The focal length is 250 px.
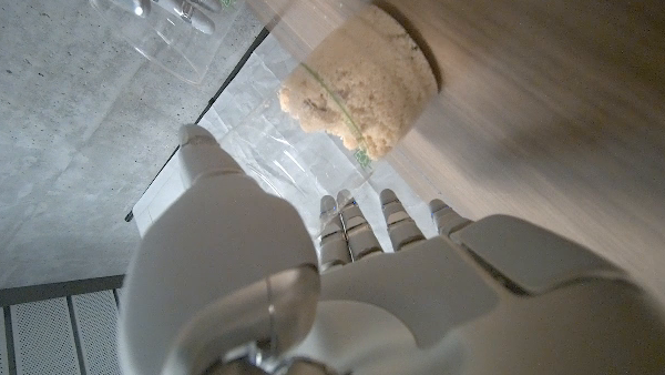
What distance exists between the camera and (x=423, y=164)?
0.298 meters

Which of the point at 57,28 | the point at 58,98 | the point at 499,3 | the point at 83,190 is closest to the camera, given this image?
the point at 499,3

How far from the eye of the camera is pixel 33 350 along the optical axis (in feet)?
3.304

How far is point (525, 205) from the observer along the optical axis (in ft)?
0.477

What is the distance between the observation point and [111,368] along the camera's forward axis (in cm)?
115.7

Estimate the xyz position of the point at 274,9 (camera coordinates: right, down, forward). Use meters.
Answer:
(-0.099, -0.276, 0.419)

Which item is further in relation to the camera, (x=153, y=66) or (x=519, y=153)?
(x=153, y=66)

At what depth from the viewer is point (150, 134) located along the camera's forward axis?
99.7 centimetres

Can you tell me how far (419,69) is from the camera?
0.108m

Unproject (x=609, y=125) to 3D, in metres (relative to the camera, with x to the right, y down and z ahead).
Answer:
(0.074, -0.015, 0.067)

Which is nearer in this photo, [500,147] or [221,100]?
[500,147]

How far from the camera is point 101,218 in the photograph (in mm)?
1120

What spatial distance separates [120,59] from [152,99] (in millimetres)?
152

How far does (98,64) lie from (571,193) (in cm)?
111.1

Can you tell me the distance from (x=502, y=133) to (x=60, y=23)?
1047 mm

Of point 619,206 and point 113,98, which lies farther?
point 113,98

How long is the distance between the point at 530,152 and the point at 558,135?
2.0cm

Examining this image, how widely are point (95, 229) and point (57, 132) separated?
52.7cm

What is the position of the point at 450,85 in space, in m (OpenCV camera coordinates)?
(0.057, -0.045, 0.120)

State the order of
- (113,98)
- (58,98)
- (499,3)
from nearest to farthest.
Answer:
(499,3) → (58,98) → (113,98)

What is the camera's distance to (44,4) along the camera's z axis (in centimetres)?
61.9

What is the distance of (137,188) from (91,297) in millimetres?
676

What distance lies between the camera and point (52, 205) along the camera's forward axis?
0.956 metres
